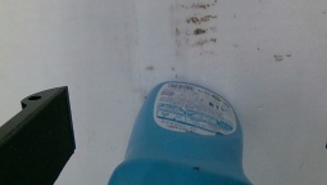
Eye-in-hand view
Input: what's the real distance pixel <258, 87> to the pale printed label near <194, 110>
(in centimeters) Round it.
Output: 10 cm
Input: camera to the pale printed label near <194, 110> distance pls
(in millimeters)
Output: 211 mm
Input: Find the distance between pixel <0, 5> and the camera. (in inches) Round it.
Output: 11 in
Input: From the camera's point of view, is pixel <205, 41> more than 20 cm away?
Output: Yes
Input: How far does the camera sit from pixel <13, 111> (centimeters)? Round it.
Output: 31 cm
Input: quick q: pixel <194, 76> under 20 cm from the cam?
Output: No
